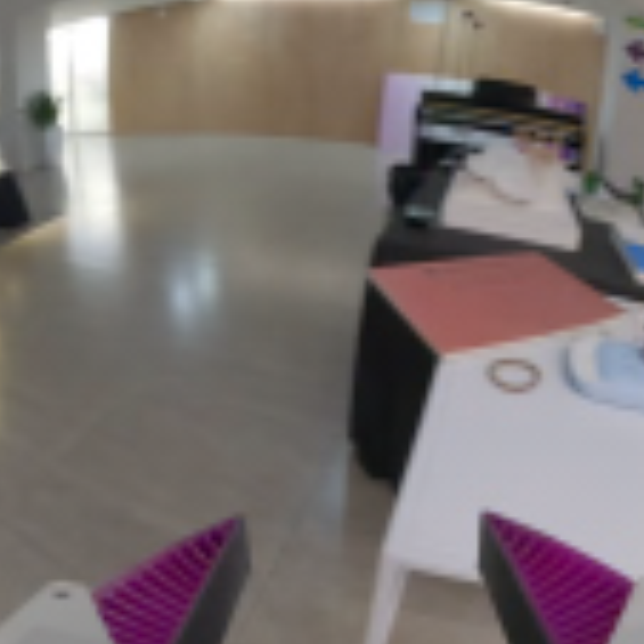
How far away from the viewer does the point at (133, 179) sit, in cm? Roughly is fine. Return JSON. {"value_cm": 471}
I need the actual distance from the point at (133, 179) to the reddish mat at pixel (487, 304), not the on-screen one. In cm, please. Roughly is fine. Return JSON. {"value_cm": 475}
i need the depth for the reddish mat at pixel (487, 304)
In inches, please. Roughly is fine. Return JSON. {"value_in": 30}
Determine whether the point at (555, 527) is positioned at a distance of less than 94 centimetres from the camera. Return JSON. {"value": true}
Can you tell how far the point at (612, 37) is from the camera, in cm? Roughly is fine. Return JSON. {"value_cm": 282}
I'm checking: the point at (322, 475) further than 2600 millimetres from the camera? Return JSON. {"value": false}
